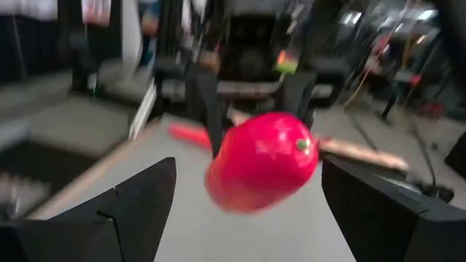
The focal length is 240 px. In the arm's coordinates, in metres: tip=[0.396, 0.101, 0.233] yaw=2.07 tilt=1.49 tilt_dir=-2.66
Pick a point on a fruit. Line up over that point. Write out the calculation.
Fruit: at (262, 160)
Where the gripper would land: below the image
Gap right in the image ≈ 0.007 m
Gap up in the image ≈ 0.017 m
Image right, in the arm's axes = (cos(yaw), sin(yaw)) = (cos(2.07), sin(2.07)) = (-0.479, 0.878)
Image up, in the arm's axes = (-sin(yaw), cos(yaw)) = (-0.878, -0.479)
Move = gap right * image right + gap up * image up = 0.007 * (-0.479, 0.878) + 0.017 * (-0.878, -0.479) = (-0.018, -0.002) m
Target = tip + move = (0.396, 0.101) + (-0.018, -0.002) = (0.378, 0.099) m
Length of the move = sqrt((-0.018)^2 + (-0.002)^2) = 0.018 m
Lined up before the move (within 0.02 m)? 0.018 < 0.02, so yes
